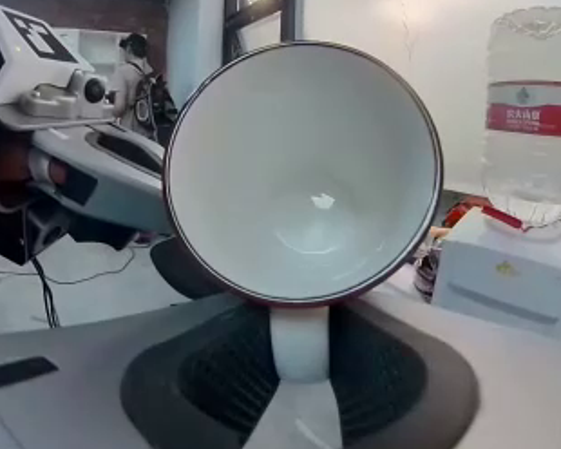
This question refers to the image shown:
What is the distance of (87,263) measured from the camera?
1930mm

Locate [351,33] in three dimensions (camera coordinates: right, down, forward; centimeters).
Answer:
(37.7, -102.4, 120.6)

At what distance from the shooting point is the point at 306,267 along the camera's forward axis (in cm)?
9.1

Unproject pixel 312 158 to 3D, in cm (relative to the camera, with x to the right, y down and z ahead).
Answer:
(1.1, -2.3, 9.5)

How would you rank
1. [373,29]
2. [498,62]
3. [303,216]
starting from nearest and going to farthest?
[303,216] < [498,62] < [373,29]

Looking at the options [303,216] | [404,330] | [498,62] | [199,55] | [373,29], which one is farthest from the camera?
[199,55]

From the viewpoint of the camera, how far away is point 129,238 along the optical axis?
7.79 inches

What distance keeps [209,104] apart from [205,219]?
0.131 ft

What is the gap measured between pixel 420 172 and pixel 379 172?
0.015 m

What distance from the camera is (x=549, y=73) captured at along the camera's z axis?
29.6 centimetres

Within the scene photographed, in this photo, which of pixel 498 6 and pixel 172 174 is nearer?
pixel 172 174

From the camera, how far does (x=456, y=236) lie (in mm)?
535

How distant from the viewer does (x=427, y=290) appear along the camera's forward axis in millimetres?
992

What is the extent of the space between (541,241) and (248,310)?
2.103 feet

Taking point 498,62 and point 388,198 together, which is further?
point 498,62

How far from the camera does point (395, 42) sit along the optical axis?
1039 mm

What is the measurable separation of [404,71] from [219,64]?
1762mm

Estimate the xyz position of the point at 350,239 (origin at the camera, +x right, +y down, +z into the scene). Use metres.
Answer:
(0.023, 0.006, 0.093)

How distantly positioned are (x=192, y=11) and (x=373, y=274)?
2.782m

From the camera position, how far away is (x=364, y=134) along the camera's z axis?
0.089 meters

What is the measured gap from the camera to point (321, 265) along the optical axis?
0.091 m

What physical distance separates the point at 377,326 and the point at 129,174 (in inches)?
5.59
